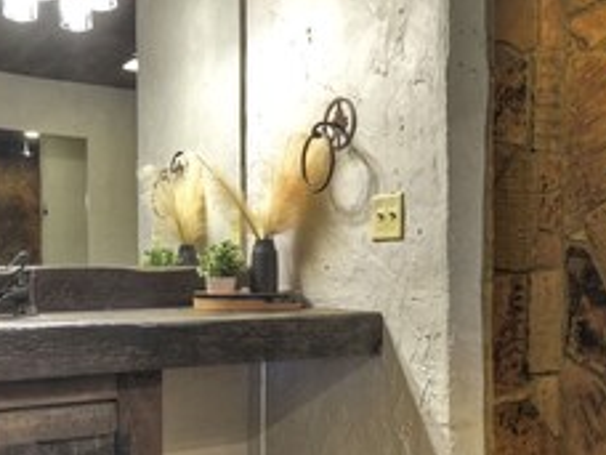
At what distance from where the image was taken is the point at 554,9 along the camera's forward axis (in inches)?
110

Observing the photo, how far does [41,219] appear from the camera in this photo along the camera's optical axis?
2099 mm

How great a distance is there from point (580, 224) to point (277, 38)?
131cm

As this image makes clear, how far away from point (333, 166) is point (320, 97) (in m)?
0.21

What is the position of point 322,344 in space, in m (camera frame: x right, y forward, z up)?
(0.04, 1.81, -0.30)

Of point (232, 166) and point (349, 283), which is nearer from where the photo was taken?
point (349, 283)

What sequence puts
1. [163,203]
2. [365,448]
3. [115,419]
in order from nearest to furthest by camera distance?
[115,419] → [365,448] → [163,203]

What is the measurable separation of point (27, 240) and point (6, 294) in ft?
0.90

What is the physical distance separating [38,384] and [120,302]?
63 centimetres

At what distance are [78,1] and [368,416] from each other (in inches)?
59.9

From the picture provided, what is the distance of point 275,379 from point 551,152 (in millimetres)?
1332

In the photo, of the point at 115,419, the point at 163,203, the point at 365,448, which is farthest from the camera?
the point at 163,203

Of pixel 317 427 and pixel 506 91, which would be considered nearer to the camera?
pixel 317 427

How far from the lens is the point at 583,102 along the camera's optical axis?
8.98 feet

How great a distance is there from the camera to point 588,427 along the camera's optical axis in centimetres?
265

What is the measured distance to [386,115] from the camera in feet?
6.17

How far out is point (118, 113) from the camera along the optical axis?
233 cm

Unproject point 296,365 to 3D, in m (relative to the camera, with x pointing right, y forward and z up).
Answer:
(-0.03, 2.21, -0.43)

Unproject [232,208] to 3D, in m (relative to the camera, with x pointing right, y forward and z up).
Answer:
(-0.24, 2.38, 0.06)

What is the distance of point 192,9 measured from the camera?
2.43 meters

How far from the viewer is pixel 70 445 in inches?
61.2

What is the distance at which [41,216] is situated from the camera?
2101mm
